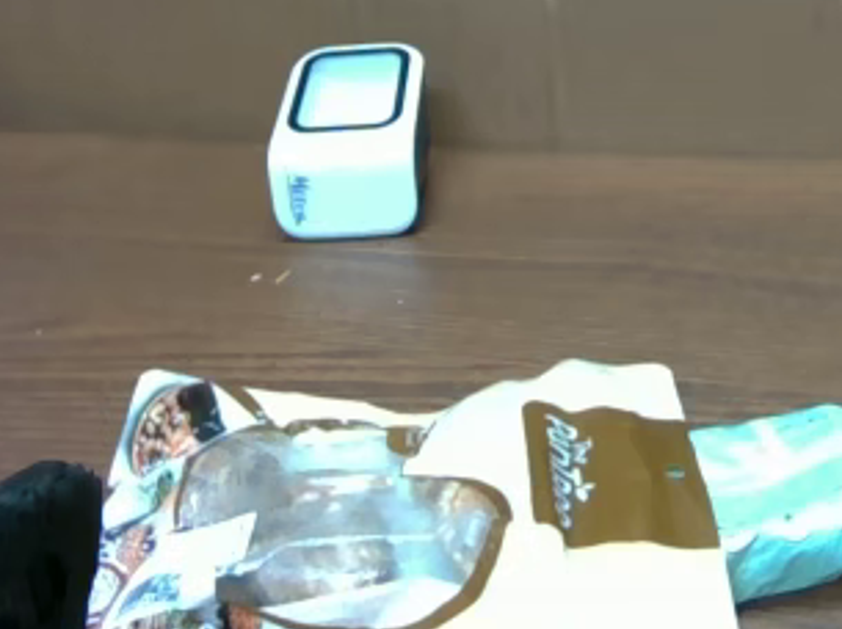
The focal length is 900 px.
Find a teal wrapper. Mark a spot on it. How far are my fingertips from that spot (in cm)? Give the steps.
Where the fingertips would meet: pixel (531, 513), depth ~ 9.5 cm
Teal wrapper: pixel (796, 467), depth ~ 31.5 cm
Forward = object depth - fingertip depth = 31.5 - 9.5 = 22.0 cm
Right of the fingertips ~ 9.3 cm
Down from the fingertips ~ 6.5 cm
Straight-line distance = sqrt(forward**2 + right**2 + down**2) = sqrt(22.0**2 + 9.3**2 + 6.5**2) = 24.8 cm
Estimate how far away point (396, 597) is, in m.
0.286
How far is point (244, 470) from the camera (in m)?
0.336
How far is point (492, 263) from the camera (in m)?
0.517
